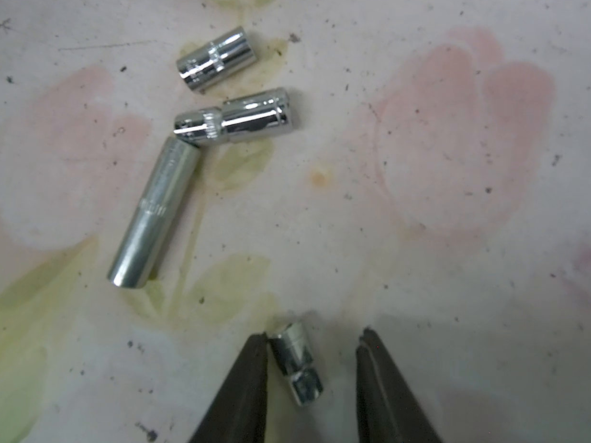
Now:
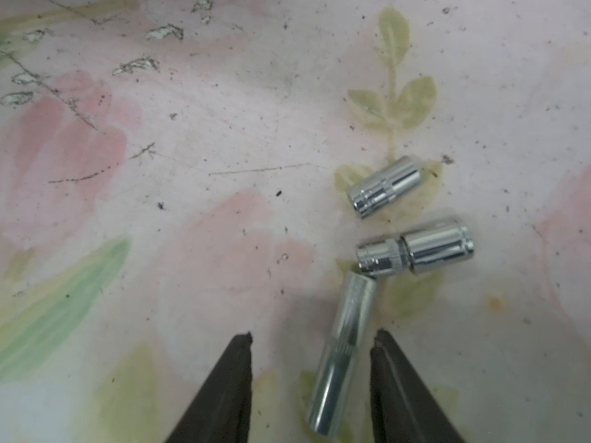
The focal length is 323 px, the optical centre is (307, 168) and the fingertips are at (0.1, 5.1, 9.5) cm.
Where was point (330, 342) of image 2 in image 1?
[143, 204]
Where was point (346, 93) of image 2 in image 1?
out of view
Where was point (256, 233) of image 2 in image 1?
[96, 107]
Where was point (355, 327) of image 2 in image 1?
[167, 189]
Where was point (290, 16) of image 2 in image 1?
out of view
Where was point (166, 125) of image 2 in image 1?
[23, 1]
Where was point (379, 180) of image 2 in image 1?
[207, 51]
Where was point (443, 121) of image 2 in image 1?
[296, 0]
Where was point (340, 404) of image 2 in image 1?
[150, 262]
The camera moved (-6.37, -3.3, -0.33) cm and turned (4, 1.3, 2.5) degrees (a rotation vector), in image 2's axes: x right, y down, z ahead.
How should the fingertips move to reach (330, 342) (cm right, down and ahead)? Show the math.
In image 1: (143, 204)
Lens distortion: small
Without the rotation = (143, 204) rotated by (-4, -1.3, -2.5) degrees = (134, 235)
Shift in x = 134 − 330 = -196 px
Pixels from centre = 134 − 307 = -173 px
Depth = (focal length × move right − pixels from centre × move ahead) ÷ shift = (323 × (-6.37) − (-173) × (-0.33)) ÷ (-196) = (-2057.51 − 57.09) ÷ (-196) = -2114.6 ÷ (-196) = 10.8 cm
Right of the camera ≈ 0.8 cm
Down from the camera ≈ 5.4 cm
From the fingertips = (right, down, depth) − fingertips = (0.8, 5.4, 10.8) − (0.1, 5.1, 9.5) = (0.7, 0.3, 1.3) cm
If I closed now, would that point be between the fingertips? maybe
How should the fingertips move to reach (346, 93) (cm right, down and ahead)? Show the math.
In image 1: out of view, so can't triangulate
Depth ≈ 13.5 cm
Right of the camera ≈ 1.6 cm
Down from the camera ≈ -2.9 cm
From the fingertips = (right, down, depth) − fingertips = (1.6, -2.9, 13.5) − (0.1, 5.1, 9.5) = (1.5, -8.0, 4.0) cm
If I closed now, would that point be between the fingertips? no
